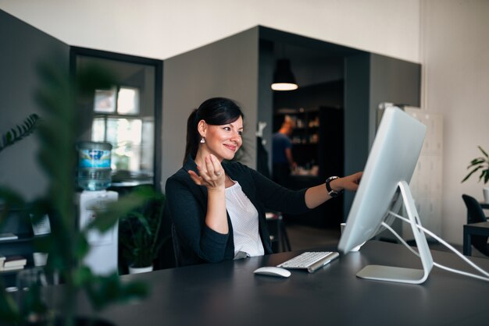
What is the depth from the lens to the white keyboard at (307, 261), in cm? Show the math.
Opposite edges: (277, 266), (339, 253)
Actual span parallel to the image plane ≈ 23.9 cm
Span in pixels = √((339 - 277)² + (266 - 253)²) = 63 px
Focal length ≈ 440 px
Distance from the camera = focal length × actual span / span in pixels = 440 × 23.9 / 63 = 166.9 cm
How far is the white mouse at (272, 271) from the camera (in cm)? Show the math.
Opposite edges: (254, 270), (291, 274)
Actual span parallel to the image plane ≈ 12.3 cm
Span in pixels = √((291 - 254)² + (274 - 270)²) = 37 px
Distance from the camera = focal length × actual span / span in pixels = 440 × 12.3 / 37 = 146.3 cm
